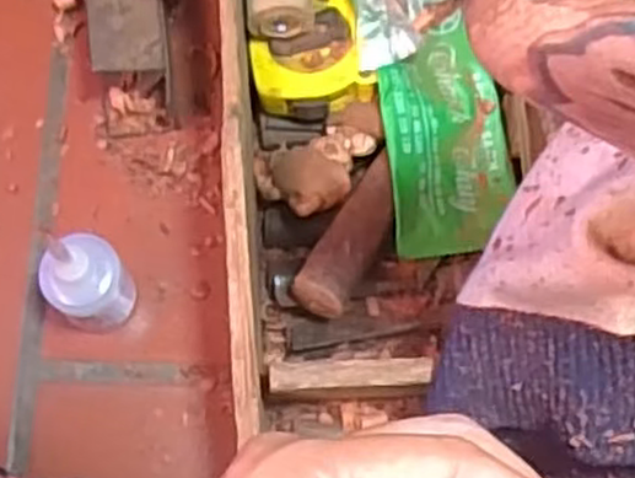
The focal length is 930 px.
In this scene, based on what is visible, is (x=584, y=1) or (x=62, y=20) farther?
(x=62, y=20)

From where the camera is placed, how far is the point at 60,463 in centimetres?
43.2

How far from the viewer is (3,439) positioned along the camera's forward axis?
1.424 ft

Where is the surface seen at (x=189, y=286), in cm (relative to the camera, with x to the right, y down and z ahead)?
(-6.3, 2.4, 45.6)

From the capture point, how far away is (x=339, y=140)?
1.356 feet

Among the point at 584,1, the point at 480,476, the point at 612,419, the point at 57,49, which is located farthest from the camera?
the point at 57,49

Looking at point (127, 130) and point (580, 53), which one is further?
point (127, 130)

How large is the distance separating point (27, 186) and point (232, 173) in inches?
6.18

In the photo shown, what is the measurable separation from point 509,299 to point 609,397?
0.045 metres

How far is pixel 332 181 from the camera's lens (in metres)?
0.401

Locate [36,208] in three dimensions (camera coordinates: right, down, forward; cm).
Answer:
(-14.1, -1.5, 46.4)

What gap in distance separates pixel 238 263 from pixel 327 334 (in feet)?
0.229

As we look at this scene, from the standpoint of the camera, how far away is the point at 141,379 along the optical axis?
446 millimetres

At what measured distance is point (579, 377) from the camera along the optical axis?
0.310 m

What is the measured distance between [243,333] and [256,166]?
10.2 centimetres

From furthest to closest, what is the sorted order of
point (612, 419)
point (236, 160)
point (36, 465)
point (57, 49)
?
1. point (57, 49)
2. point (36, 465)
3. point (236, 160)
4. point (612, 419)

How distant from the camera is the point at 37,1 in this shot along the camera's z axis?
490 mm

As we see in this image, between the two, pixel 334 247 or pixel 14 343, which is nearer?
pixel 334 247

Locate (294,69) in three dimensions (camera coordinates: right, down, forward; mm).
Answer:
(-10, -76, 415)

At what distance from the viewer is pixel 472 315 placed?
0.331m

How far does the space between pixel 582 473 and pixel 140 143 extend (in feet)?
0.862

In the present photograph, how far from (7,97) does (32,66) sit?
0.068 feet

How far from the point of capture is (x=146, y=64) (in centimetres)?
44.1
